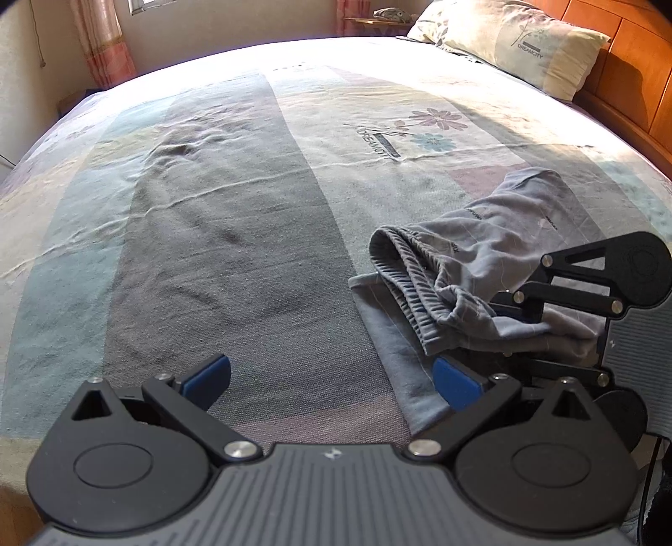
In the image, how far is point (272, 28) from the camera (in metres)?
1.76

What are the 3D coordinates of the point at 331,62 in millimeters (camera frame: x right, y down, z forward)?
(-3, -648, 757)

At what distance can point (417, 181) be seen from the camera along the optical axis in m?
0.35

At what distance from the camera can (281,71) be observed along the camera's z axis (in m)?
0.70

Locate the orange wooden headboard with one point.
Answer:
[629, 75]

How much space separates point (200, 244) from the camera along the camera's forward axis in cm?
29.0

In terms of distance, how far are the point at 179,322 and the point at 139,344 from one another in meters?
0.04

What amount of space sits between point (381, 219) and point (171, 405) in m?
0.27

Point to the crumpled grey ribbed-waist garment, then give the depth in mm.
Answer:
(475, 269), 203 mm

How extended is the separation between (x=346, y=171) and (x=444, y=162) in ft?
0.47

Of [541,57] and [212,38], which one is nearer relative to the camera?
[541,57]

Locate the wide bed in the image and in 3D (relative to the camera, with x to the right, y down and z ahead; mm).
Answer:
[251, 235], at (-78, -46, 296)

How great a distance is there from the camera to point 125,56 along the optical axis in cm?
141.9

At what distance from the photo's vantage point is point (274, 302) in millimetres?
252

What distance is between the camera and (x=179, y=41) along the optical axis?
1.58m

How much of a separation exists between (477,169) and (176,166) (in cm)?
42.4

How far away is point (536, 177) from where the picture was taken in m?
0.32

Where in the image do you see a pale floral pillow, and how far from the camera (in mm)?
(512, 46), 736 mm

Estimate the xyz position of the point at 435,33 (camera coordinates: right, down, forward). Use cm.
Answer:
(52.3, -126.2, 114.7)

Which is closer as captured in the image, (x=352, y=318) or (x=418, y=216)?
(x=352, y=318)

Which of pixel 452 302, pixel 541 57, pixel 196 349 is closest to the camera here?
pixel 452 302
